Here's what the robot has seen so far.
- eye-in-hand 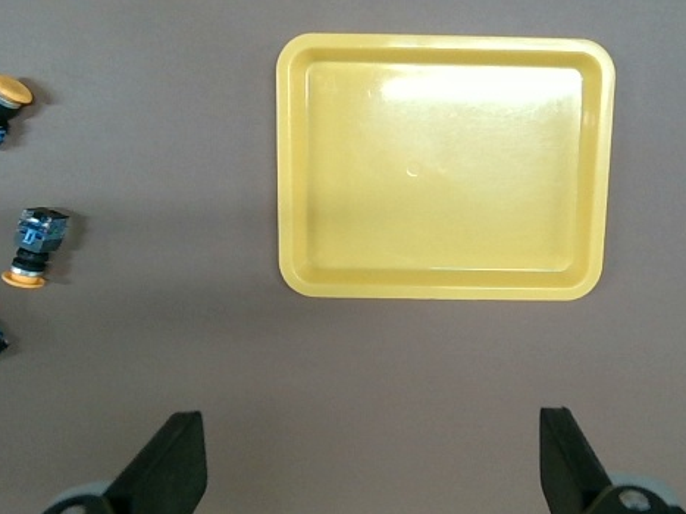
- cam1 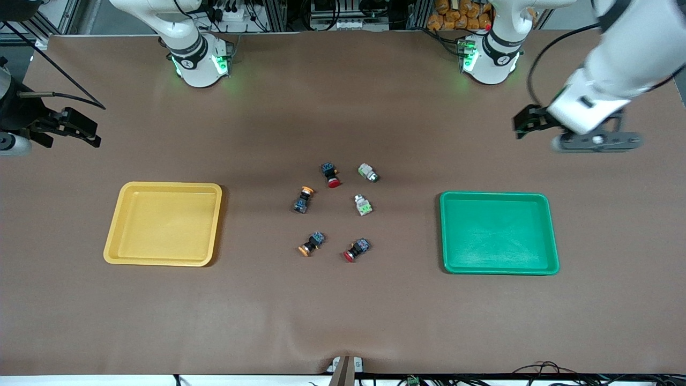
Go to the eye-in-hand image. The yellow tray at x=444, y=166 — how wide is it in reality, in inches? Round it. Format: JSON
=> {"answer_in": 13}
